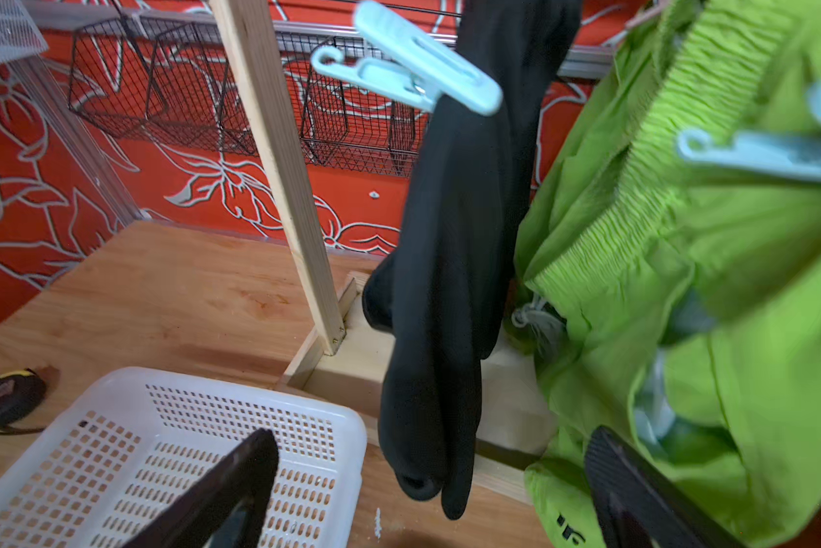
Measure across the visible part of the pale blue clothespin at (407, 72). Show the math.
Physical span ≈ 2.7 cm
Edges: (398, 100), (423, 32)
Span in the image = √((423 - 398)² + (100 - 32)²) = 72 px
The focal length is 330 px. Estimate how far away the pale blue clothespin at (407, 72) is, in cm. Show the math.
Depth = focal length × physical span / span in the image = 330 × 2.7 / 72 = 12.4 cm
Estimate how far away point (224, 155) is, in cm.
66.6
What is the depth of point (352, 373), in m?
0.531
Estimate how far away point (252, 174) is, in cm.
68.3
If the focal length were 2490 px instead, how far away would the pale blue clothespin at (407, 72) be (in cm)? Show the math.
Depth = focal length × physical span / span in the image = 2490 × 2.7 / 72 = 93.4 cm
